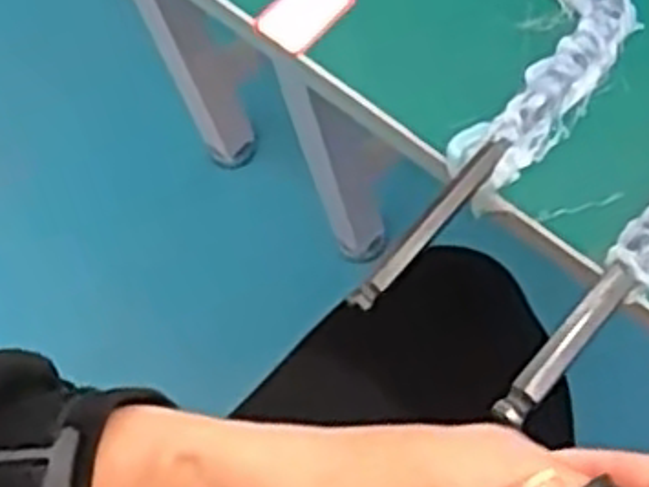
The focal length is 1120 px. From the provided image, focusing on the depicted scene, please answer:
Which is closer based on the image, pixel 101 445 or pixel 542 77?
pixel 101 445

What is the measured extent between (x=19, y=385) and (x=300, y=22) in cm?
17.7

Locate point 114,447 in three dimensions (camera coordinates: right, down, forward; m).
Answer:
(-0.054, 0.053, 0.304)

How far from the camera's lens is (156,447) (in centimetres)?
30.1

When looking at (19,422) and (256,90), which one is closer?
(19,422)

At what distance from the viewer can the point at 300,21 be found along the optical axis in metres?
0.43

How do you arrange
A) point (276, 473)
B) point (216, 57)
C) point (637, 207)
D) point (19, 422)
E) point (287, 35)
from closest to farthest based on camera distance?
point (276, 473)
point (19, 422)
point (637, 207)
point (287, 35)
point (216, 57)

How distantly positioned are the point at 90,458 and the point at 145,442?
1.4 centimetres

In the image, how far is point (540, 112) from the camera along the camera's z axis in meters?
0.39

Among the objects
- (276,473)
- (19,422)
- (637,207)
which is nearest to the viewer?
(276,473)

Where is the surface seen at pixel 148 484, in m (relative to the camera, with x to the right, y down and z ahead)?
(-0.045, 0.062, 0.298)

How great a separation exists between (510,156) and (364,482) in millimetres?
152

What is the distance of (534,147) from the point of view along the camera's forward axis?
1.274ft

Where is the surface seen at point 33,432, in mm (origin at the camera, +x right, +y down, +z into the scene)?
(-76, 49, 307)

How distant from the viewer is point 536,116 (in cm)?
38.8

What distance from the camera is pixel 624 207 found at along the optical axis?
37.7 cm

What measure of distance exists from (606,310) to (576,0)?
12.3 cm

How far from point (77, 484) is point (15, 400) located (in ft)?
0.12

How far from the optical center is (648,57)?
40.0cm

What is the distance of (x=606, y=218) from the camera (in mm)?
377

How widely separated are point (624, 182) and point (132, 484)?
193mm

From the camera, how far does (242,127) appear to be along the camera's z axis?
4.037 ft

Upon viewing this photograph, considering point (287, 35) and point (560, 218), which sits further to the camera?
point (287, 35)
